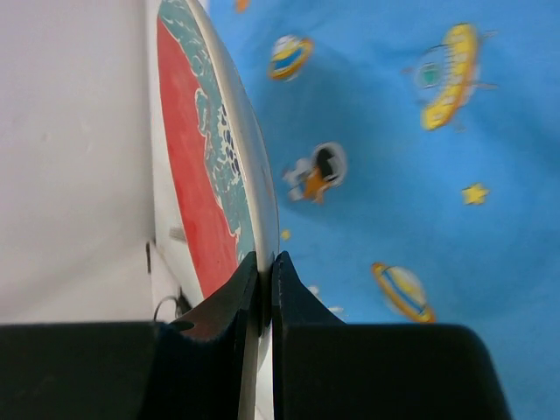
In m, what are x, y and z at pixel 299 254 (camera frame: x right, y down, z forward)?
(0.017, 0.040, 0.333)

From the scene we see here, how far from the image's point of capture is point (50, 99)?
59.4 cm

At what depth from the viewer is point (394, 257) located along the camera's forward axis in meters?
0.24

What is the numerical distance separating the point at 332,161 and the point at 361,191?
36 mm

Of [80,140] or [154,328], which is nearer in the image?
[154,328]

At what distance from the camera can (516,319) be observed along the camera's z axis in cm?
18.2

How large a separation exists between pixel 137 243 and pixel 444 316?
0.75m

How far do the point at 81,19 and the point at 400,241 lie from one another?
24.90 inches

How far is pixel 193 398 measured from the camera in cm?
4.4

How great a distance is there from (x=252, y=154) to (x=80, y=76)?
62.8 centimetres

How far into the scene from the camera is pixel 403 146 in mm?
215

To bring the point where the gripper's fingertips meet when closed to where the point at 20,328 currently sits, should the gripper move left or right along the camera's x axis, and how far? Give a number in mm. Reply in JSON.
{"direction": "left", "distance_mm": 20}

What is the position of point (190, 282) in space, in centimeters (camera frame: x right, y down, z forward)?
(-16.9, 12.9, 63.8)

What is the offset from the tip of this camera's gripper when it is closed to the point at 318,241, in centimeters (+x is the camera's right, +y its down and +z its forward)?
(3.8, 0.6, 15.6)

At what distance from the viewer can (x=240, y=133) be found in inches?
4.88

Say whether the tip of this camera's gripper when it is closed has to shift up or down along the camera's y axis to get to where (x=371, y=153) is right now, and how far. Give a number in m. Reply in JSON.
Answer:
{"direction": "up", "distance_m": 0.060}

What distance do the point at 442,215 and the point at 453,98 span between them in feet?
0.22

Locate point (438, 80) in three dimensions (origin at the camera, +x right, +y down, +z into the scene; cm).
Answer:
(8.7, -7.3, 19.0)

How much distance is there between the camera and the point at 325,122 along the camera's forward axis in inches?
10.51

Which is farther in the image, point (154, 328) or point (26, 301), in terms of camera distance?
point (26, 301)

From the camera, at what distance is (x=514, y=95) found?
0.529ft

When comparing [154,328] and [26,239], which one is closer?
[154,328]

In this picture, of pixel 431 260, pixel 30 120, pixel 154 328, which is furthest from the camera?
pixel 30 120

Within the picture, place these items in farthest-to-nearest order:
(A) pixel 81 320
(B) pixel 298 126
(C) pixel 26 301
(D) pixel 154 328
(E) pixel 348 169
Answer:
(A) pixel 81 320 → (C) pixel 26 301 → (B) pixel 298 126 → (E) pixel 348 169 → (D) pixel 154 328

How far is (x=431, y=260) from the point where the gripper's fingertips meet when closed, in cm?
12.0

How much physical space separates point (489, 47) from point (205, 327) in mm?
183

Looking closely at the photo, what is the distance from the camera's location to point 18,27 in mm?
532
